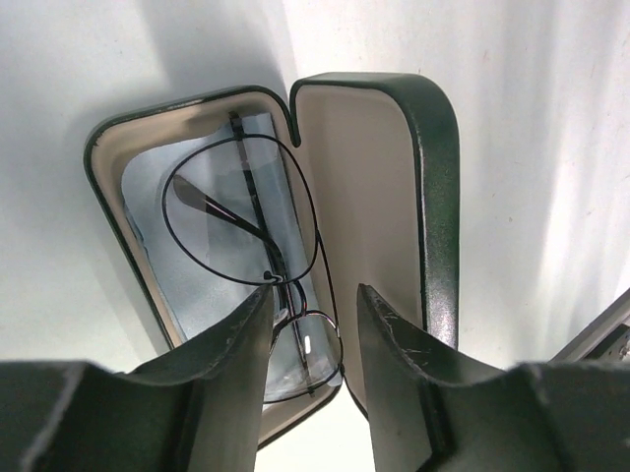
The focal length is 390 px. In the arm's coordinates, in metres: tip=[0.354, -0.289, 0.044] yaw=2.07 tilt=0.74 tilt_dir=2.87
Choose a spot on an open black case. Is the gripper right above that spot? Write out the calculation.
Open black case: pixel (439, 206)
Where the gripper would land: (285, 263)
Error right in the picture ≈ 0.003 m
Error up in the picture ≈ 0.045 m
Picture right, in the arm's axes = (cos(yaw), sin(yaw)) = (cos(2.07), sin(2.07)) = (-0.479, 0.878)
Picture up, in the arm's axes = (-sin(yaw), cos(yaw)) = (-0.878, -0.479)
Move = error right × picture right + error up × picture up = 0.003 × (-0.479, 0.878) + 0.045 × (-0.878, -0.479) = (-0.041, -0.019) m
New position = tip + move = (0.354, -0.289) + (-0.041, -0.019) = (0.313, -0.308) m
Distance to move = √((-0.041)² + (-0.019)²) = 0.045 m
Lined up (within 0.02 m)? 0.045 ≥ 0.02, so no
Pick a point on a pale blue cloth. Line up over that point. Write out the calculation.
Pale blue cloth: pixel (149, 212)
Where the gripper would land: (285, 263)
Error right in the picture ≈ -0.050 m
Error up in the picture ≈ 0.031 m
Picture right, in the arm's axes = (cos(yaw), sin(yaw)) = (cos(2.07), sin(2.07)) = (-0.479, 0.878)
Picture up, in the arm's axes = (-sin(yaw), cos(yaw)) = (-0.878, -0.479)
Move = error right × picture right + error up × picture up = -0.050 × (-0.479, 0.878) + 0.031 × (-0.878, -0.479) = (-0.003, -0.059) m
New position = tip + move = (0.354, -0.289) + (-0.003, -0.059) = (0.351, -0.348) m
Distance to move = √((-0.003)² + (-0.059)²) = 0.059 m
Already lined up (within 0.02 m)? 0.059 ≥ 0.02, so no
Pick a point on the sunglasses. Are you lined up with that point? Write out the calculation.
Sunglasses: pixel (239, 215)
Where the gripper would land: (285, 263)
Error right in the picture ≈ -0.017 m
Error up in the picture ≈ 0.024 m
Picture right, in the arm's axes = (cos(yaw), sin(yaw)) = (cos(2.07), sin(2.07)) = (-0.479, 0.878)
Picture up, in the arm's axes = (-sin(yaw), cos(yaw)) = (-0.878, -0.479)
Move = error right × picture right + error up × picture up = -0.017 × (-0.479, 0.878) + 0.024 × (-0.878, -0.479) = (-0.013, -0.026) m
New position = tip + move = (0.354, -0.289) + (-0.013, -0.026) = (0.341, -0.315) m
Distance to move = √((-0.013)² + (-0.026)²) = 0.029 m
Lined up (within 0.02 m)? 0.029 ≥ 0.02, so no
